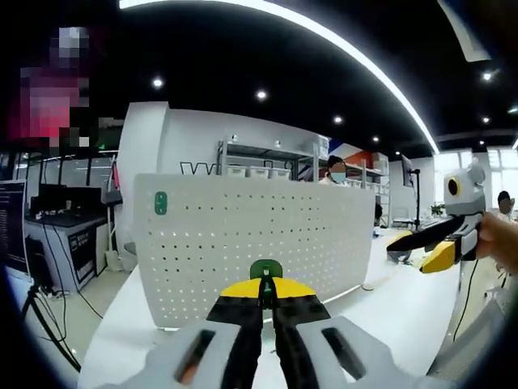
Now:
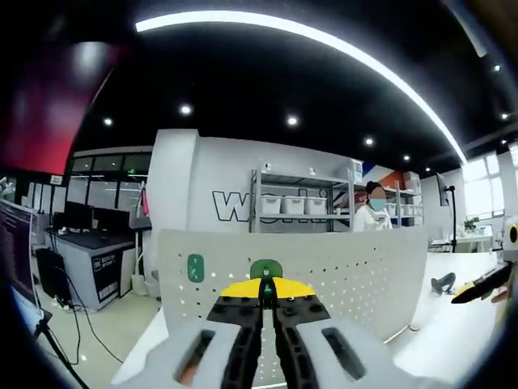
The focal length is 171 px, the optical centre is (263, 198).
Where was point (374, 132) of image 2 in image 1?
[344, 111]
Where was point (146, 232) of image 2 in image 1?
[118, 206]
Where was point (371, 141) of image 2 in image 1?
[340, 119]
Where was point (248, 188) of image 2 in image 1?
[215, 159]
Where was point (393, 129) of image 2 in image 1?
[364, 111]
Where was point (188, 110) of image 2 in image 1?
[160, 83]
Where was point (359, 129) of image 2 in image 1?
[329, 107]
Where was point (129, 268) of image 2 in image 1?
[103, 245]
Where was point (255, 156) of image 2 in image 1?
[222, 128]
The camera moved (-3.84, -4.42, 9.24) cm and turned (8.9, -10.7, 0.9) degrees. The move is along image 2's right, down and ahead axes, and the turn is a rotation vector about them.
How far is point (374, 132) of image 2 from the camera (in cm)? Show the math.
Match in image 1: (344, 111)
Lens distortion: too large to triangulate
Estimated depth ≈ 269.7 cm
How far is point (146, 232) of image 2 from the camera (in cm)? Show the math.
Match in image 1: (118, 206)
Lens distortion: too large to triangulate
Estimated depth ≈ 201.9 cm
